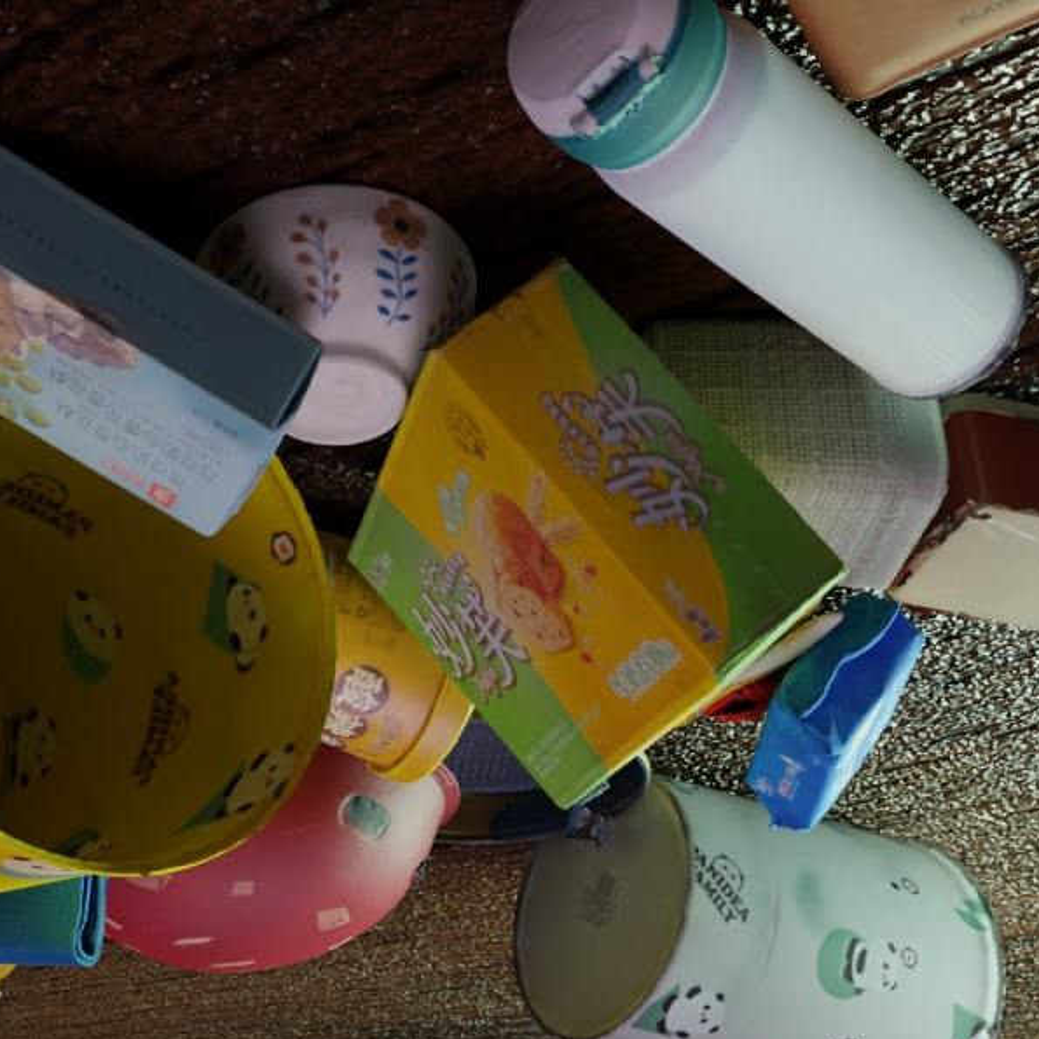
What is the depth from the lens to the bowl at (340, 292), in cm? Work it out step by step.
Edge pixels: (265, 195), (386, 434)
True size parallel to the image plane ≈ 10.5 cm
Size in pixels = √((386 − 265)² + (434 − 195)²) = 268 px
Focal length ≈ 1600 px
Depth = focal length × true size / size in pixels = 1600 × 10.5 / 268 = 62.7 cm
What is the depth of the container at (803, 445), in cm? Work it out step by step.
Edge pixels: (662, 321), (881, 591)
True size parallel to the image plane ≈ 14.6 cm
Size in pixels = √((881 − 662)² + (591 − 321)²) = 348 px
Depth = focal length × true size / size in pixels = 1600 × 14.6 / 348 = 67.1 cm
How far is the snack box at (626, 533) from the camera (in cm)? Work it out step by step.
Edge pixels: (428, 356), (727, 686)
True size parallel to the image plane ≈ 18.1 cm
Size in pixels = √((727 − 428)² + (686 − 356)²) = 445 px
Depth = focal length × true size / size in pixels = 1600 × 18.1 / 445 = 65.1 cm
